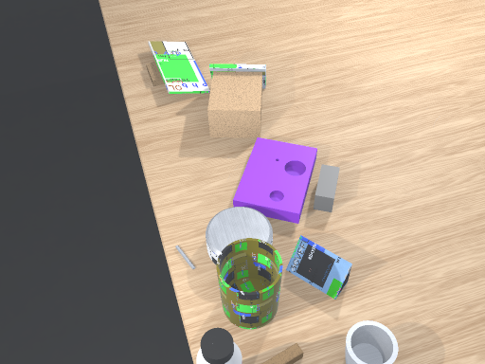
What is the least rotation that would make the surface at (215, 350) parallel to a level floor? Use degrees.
0 degrees.
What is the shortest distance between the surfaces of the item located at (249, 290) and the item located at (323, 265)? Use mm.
31 mm.
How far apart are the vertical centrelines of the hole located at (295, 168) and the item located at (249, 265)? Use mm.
211 mm.
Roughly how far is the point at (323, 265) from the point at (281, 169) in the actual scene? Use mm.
168 mm.
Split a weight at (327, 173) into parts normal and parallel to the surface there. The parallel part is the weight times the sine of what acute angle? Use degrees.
0 degrees.
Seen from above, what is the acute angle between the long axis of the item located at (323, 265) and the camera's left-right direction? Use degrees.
37 degrees.
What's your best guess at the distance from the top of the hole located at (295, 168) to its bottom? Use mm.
12 mm.
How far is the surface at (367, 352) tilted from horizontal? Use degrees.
0 degrees.
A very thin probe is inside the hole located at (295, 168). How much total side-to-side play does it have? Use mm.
30 mm.
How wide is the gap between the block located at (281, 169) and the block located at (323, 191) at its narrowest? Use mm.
13 mm.
